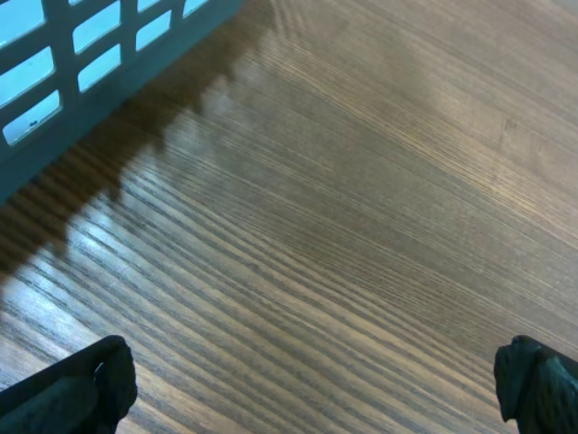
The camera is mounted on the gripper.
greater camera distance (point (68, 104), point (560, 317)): point (560, 317)
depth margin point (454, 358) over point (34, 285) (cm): 3.2
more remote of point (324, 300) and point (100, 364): point (324, 300)
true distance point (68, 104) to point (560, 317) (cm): 30.6
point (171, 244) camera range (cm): 20.4
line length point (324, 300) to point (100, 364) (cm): 13.8
